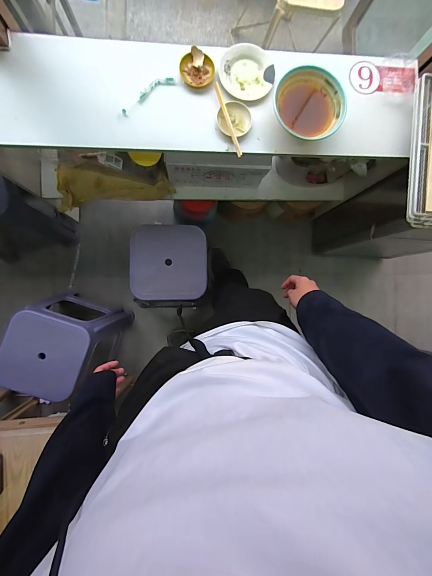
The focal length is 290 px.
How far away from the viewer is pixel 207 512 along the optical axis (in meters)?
0.190

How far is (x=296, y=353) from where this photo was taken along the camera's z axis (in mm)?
487

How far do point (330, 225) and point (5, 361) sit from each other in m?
1.479

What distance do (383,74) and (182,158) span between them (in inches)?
24.02

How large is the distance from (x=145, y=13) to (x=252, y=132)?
4.474 feet

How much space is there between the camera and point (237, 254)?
1514 millimetres

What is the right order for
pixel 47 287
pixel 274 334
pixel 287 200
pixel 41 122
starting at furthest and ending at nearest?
pixel 47 287 → pixel 287 200 → pixel 41 122 → pixel 274 334

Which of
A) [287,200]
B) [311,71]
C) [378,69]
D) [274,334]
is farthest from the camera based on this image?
[287,200]

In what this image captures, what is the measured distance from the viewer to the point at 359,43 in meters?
1.569

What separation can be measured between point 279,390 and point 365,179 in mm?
1066

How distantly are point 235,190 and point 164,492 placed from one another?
107.6 centimetres

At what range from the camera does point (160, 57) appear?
905mm

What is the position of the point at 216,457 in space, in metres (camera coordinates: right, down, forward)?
(0.000, 0.139, 0.235)

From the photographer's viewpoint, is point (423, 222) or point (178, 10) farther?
point (178, 10)

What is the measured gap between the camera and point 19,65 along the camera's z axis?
753 mm

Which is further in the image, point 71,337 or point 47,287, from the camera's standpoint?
point 47,287

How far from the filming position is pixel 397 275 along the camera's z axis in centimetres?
155.2

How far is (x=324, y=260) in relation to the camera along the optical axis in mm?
1508

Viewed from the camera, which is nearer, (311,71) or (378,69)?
(311,71)

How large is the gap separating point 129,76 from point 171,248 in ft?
1.796

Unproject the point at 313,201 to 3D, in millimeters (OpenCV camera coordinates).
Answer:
(437, -387, 1282)

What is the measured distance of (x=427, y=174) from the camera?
2.366ft

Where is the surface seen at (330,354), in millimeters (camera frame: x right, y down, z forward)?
(175, 101, 437)
